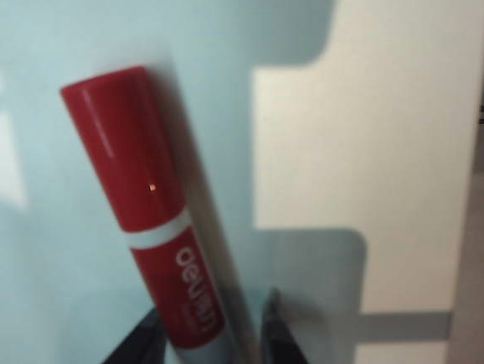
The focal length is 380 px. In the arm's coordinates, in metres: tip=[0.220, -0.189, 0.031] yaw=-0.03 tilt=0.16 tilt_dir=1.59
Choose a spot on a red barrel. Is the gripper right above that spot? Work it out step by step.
Red barrel: pixel (148, 214)
Where the gripper would land: (214, 316)
Offset right in the image ≈ -0.012 m
Offset up in the image ≈ 0.033 m
Image right, in the arm's axes = (cos(yaw), sin(yaw)) = (cos(-0.03), sin(-0.03)) = (1.000, -0.030)
Image up, in the arm's axes = (-sin(yaw), cos(yaw)) = (0.030, 1.000)
Move = offset right × image right + offset up × image up = -0.012 × (1.000, -0.030) + 0.033 × (0.030, 1.000) = (-0.011, 0.033) m
Goal = tip + move = (0.220, -0.189) + (-0.011, 0.033) = (0.209, -0.156) m
Length of the move = √((-0.011)² + 0.033²) = 0.035 m
Lined up (within 0.02 m)? 0.035 ≥ 0.02, so no
